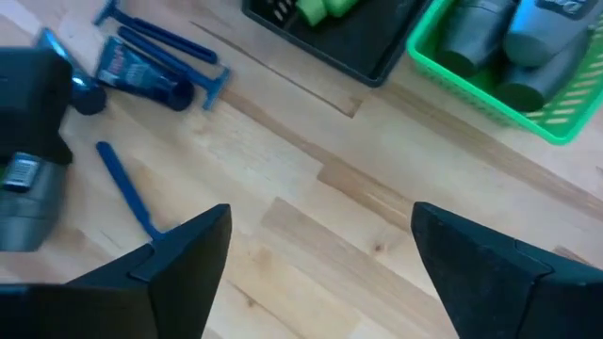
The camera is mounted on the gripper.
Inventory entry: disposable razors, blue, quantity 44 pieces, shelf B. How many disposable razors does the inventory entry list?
44 pieces
Depth reading at the dark-blue tube located at column 141, row 73?
Approx. 0.257 m.
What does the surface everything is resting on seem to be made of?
wood planks
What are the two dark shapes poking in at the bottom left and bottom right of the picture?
gripper fingers
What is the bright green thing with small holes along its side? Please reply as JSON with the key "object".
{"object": "basket"}
How far do you reckon the green basket located at column 490, row 85 is from the dark-blue tube located at column 141, row 73?
Approx. 0.275 m.
Compute the depth of the green basket located at column 490, row 85 in camera coordinates.
Approx. 0.223 m.
